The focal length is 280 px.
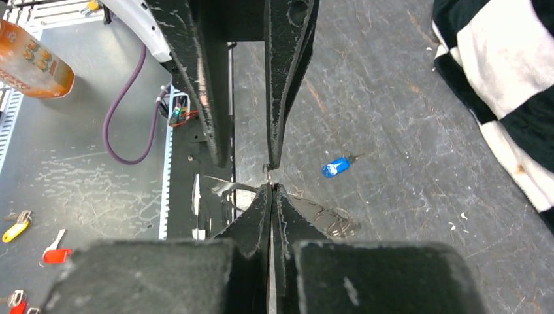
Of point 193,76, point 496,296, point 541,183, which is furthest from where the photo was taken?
point 541,183

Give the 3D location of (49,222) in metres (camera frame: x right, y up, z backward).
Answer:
(-0.399, -0.114, -0.495)

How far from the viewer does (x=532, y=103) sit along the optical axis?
0.39m

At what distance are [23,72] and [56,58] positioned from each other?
0.214 ft

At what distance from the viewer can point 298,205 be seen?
0.46m

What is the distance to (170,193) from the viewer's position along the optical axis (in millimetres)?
486

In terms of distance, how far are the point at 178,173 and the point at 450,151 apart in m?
0.46

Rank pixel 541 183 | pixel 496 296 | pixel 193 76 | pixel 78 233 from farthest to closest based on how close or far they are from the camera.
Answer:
1. pixel 78 233
2. pixel 541 183
3. pixel 496 296
4. pixel 193 76

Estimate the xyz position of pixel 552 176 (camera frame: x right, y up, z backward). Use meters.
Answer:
(0.404, -0.027, -0.410)

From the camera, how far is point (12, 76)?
0.51m

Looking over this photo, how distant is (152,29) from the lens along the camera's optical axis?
38.5 cm

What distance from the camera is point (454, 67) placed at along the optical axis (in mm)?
490

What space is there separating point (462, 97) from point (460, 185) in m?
0.15

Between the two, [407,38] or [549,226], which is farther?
[407,38]

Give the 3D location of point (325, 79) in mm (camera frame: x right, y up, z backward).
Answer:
(95, 148, -534)

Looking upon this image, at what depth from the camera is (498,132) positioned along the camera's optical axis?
446 mm

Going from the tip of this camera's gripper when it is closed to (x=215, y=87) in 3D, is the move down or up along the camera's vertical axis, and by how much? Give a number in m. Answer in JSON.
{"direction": "up", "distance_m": 0.051}

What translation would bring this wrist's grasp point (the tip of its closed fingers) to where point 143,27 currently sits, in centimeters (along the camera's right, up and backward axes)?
(-17.6, 19.2, -22.6)

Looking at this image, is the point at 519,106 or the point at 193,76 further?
the point at 519,106

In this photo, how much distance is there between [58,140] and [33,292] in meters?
0.27

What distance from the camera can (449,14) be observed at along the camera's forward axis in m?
0.51

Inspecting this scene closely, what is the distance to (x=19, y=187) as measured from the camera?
527mm

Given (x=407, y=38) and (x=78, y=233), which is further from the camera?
(x=407, y=38)

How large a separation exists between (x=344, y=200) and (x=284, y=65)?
0.36m

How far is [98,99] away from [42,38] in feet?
0.86

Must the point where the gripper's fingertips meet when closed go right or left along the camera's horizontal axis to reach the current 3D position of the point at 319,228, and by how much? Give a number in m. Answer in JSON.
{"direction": "right", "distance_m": 0.071}

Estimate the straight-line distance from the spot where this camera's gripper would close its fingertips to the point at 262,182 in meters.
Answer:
0.33
